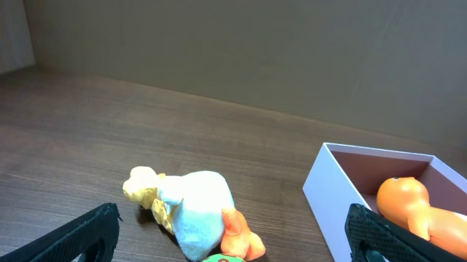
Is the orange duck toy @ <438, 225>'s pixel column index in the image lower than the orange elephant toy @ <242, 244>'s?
No.

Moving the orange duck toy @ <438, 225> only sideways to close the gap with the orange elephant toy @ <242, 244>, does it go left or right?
Left.

